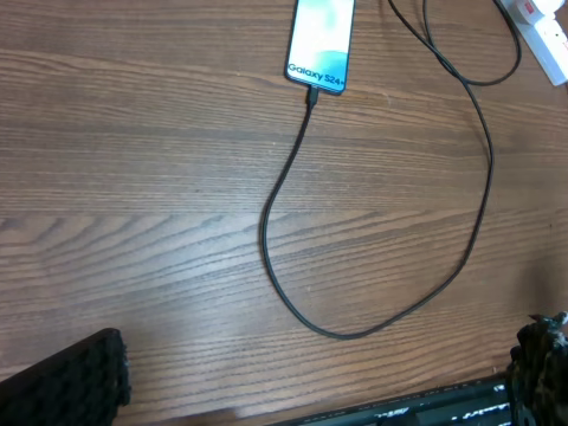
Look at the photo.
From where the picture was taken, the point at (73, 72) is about 385 millimetres away.
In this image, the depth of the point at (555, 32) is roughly 571 millimetres.
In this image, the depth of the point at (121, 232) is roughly 366 millimetres.
